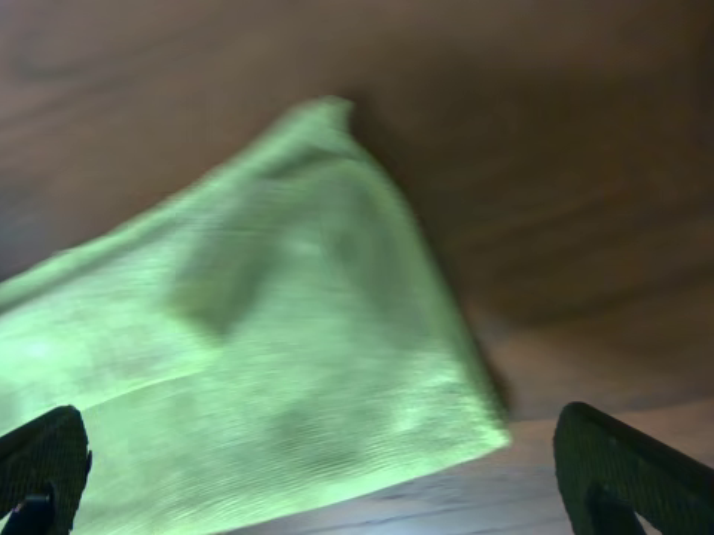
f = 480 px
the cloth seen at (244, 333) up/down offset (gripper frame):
27 mm down
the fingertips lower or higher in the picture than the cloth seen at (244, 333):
lower
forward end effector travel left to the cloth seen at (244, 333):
82 mm
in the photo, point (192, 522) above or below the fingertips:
below
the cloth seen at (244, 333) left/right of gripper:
left
